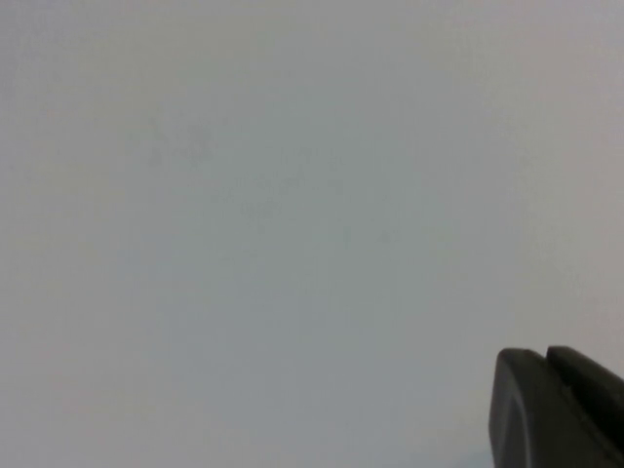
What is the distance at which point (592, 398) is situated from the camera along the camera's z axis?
0.310 ft
